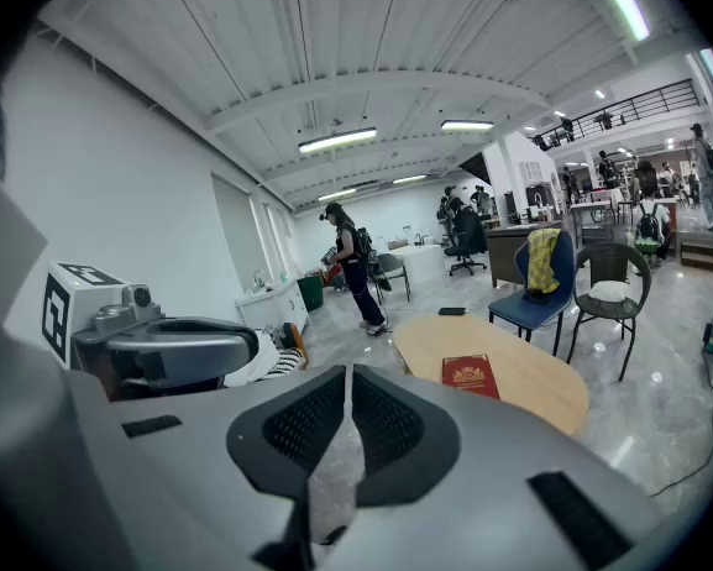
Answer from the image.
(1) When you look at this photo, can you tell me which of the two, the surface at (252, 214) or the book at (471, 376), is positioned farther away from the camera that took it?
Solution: surface at (252, 214)
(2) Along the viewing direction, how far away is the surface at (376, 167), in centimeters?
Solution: 444.1
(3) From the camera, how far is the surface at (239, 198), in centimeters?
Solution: 271.2
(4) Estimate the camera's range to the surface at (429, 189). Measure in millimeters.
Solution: 4728
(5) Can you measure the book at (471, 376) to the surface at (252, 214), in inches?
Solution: 153.8
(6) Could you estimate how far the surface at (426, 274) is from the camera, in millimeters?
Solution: 3248
